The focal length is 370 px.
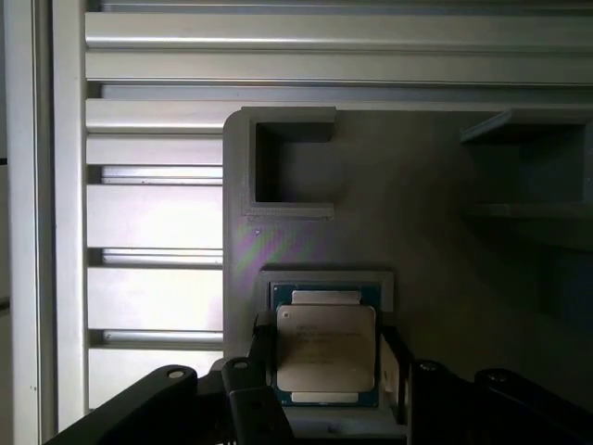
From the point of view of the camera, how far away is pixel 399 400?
0.380 feet

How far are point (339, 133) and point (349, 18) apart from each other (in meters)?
0.055

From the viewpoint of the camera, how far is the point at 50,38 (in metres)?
0.173

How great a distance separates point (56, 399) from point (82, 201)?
0.325ft

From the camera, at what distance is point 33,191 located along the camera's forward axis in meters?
0.172

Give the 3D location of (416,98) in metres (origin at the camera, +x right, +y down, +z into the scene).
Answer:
(0.056, -0.060, 0.170)

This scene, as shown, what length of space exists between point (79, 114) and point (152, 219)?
0.060 metres

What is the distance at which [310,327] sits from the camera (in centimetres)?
15.5

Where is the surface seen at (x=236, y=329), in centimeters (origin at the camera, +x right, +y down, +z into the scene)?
(-2.8, 4.7, 16.8)

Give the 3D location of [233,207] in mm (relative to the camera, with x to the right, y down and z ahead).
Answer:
(-29, -9, 166)

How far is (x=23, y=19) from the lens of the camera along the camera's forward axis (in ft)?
0.553

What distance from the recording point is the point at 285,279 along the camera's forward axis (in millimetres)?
157

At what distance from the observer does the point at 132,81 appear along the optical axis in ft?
0.559

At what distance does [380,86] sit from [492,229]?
0.273 ft

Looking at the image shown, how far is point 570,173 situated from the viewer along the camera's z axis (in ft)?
0.441

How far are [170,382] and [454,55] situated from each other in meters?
0.177

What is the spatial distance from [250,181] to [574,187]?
117mm

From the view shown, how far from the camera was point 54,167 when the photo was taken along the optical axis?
176mm
